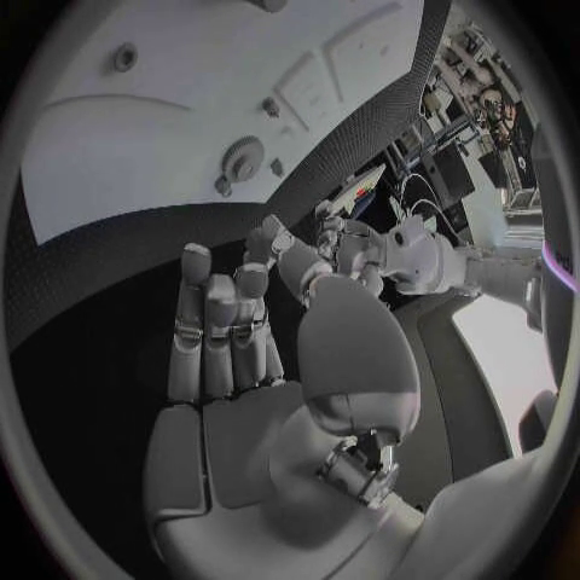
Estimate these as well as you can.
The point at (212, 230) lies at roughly 29.9 centimeters from the camera.
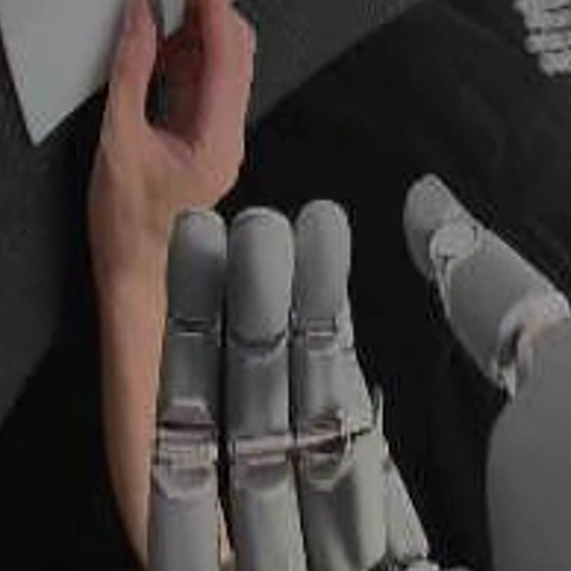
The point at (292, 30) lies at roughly 33.4 centimeters from the camera.
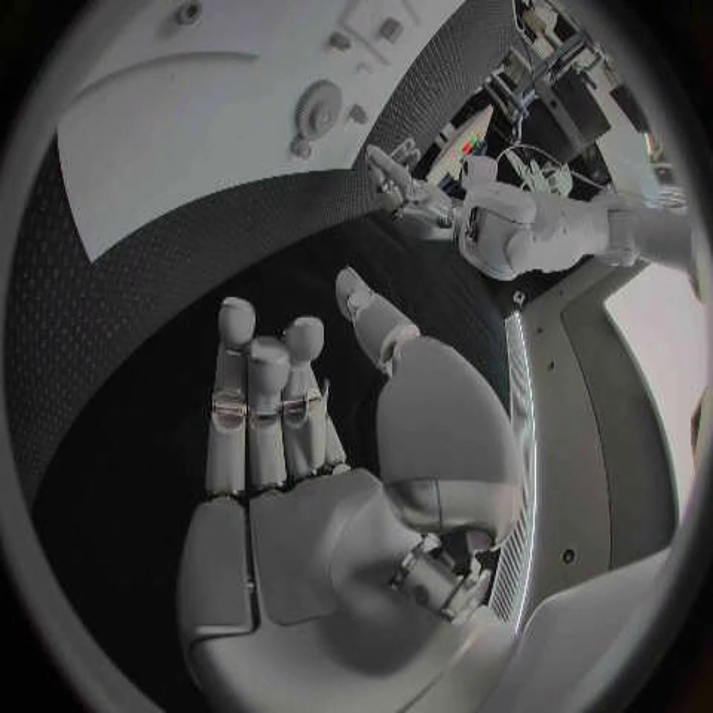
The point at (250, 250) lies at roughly 26.9 centimeters from the camera.
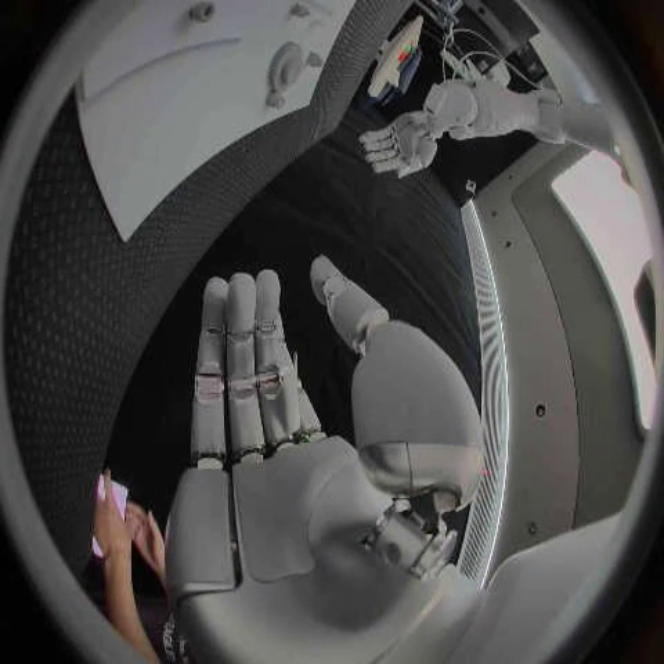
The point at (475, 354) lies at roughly 126.2 centimeters from the camera.
